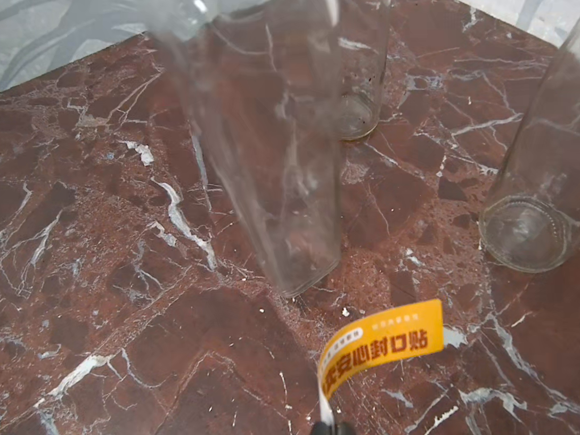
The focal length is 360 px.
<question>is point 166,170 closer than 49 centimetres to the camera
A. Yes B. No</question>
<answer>A</answer>
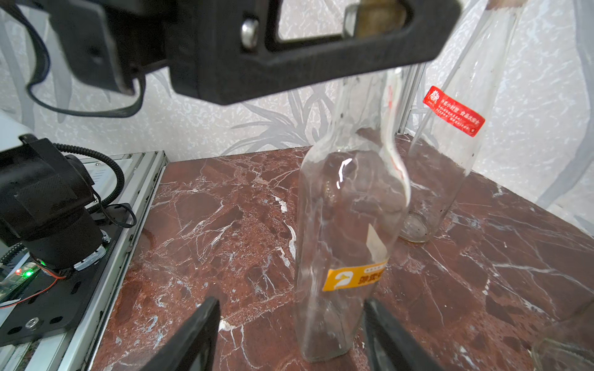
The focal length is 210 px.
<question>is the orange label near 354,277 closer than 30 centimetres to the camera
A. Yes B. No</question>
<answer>A</answer>
